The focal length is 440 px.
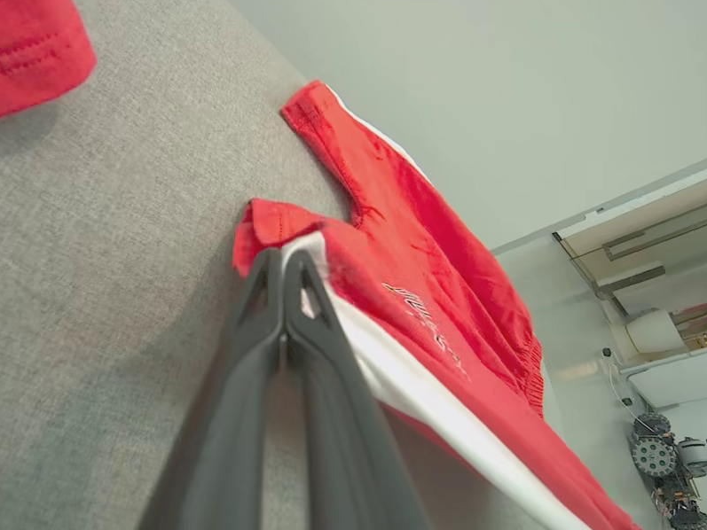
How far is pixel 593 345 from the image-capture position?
288.5 cm

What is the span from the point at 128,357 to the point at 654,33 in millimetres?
767

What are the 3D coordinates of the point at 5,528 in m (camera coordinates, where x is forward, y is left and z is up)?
(0.100, 0.090, -0.071)

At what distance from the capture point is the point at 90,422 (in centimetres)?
12.3

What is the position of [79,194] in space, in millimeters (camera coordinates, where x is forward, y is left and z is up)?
(139, 96, 25)

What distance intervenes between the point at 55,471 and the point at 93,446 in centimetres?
1.2

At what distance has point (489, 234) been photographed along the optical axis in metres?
0.928

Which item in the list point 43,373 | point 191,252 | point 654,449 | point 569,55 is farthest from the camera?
point 654,449

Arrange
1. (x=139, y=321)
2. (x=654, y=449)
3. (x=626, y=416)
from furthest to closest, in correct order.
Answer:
(x=626, y=416)
(x=654, y=449)
(x=139, y=321)

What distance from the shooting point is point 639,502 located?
2.249 meters

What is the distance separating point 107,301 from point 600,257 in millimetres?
3706

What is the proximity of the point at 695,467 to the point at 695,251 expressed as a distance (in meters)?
1.649

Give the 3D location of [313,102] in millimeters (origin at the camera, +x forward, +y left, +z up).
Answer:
(283, 26, 108)

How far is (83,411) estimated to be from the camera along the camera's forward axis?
12.2cm

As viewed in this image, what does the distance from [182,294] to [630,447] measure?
111.52 inches

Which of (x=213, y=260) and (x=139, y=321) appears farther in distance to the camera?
(x=213, y=260)

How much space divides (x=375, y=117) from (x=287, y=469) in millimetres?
631

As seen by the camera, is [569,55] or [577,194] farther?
[577,194]

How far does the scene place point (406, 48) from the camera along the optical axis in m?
0.634

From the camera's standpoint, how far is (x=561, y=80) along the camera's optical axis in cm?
68.0

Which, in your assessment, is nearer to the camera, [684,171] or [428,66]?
[428,66]

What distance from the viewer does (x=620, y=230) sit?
3.246 m

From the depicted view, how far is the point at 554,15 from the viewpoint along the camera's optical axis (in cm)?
61.1
